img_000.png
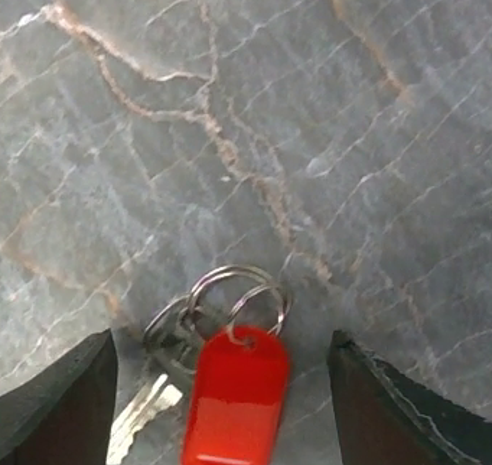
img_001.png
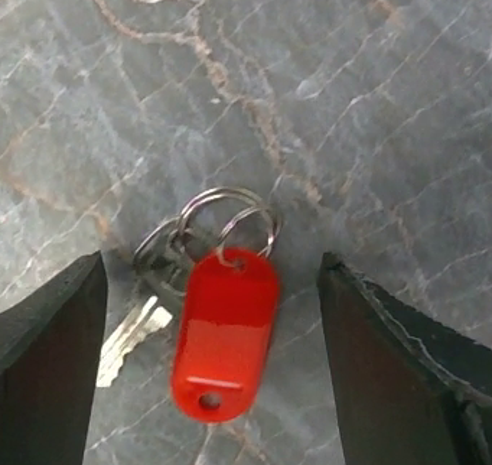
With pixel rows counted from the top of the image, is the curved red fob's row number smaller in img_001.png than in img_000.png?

yes

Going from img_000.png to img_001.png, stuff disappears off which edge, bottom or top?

top

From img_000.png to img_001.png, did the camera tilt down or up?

down

